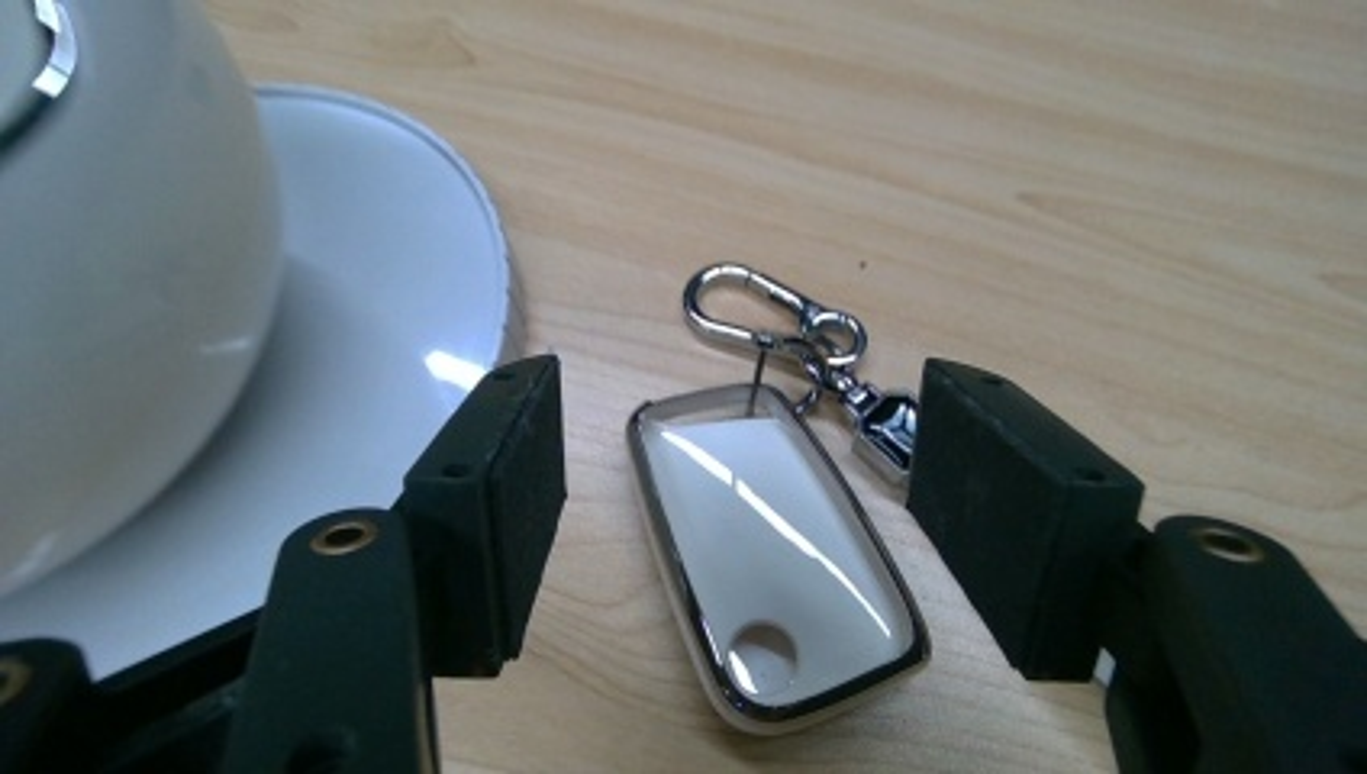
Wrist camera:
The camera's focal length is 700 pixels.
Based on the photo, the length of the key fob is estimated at 7 centimeters.
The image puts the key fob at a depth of 13 centimeters.
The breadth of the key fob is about 4 centimeters.
